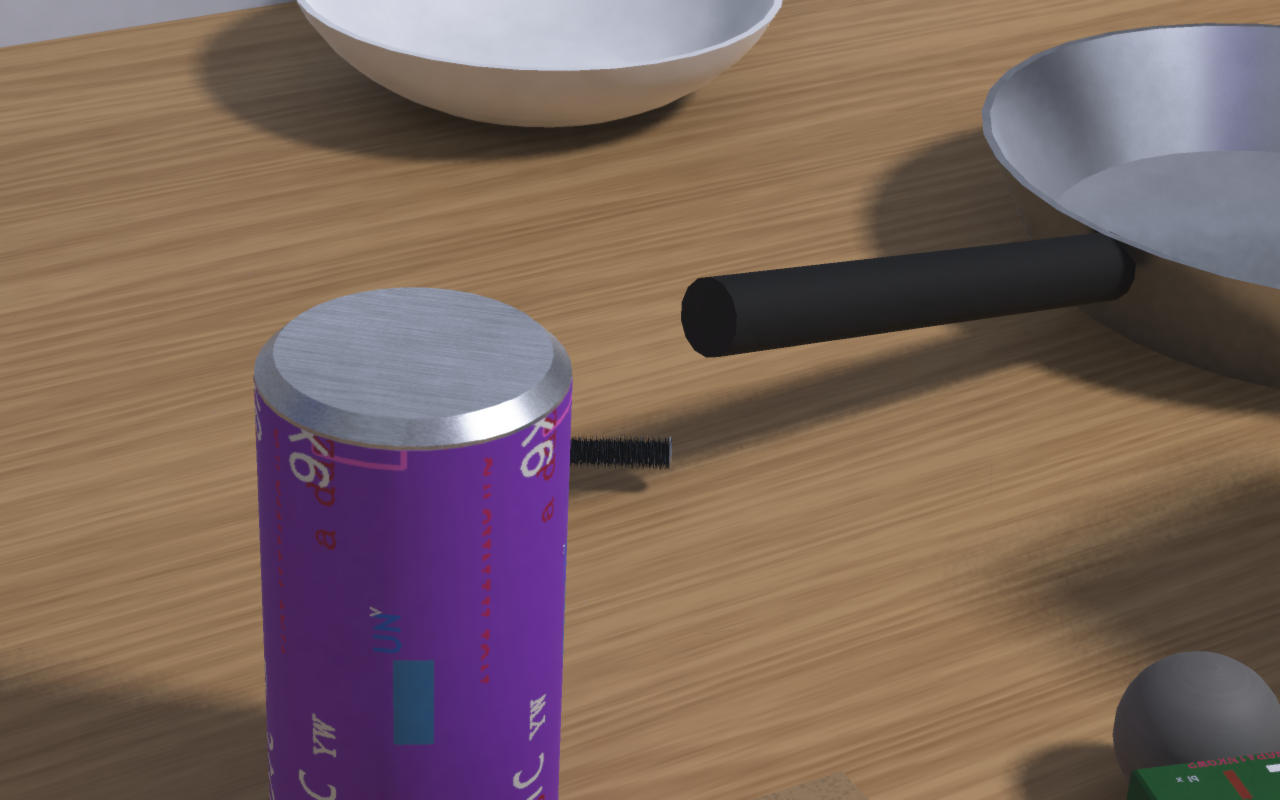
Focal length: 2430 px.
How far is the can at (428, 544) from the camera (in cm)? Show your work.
Real size ≈ 6.4 cm
Endpoints: (260, 544), (566, 544)
Apparent size = 566 - 260 = 306 px
Depth = focal length * real size / apparent size = 2430 * 6.4 / 306 = 50.8 cm
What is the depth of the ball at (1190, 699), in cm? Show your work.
Real size ≈ 2.7 cm
Endpoints: (1181, 653), (1203, 760)
Apparent size = sqrt((1203 - 1181)^2 + (760 - 653)^2) = 109 px
Depth = focal length * real size / apparent size = 2430 * 2.7 / 109 = 60.2 cm
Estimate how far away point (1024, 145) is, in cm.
86.4
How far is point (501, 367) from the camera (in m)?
0.50
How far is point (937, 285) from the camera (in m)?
0.69
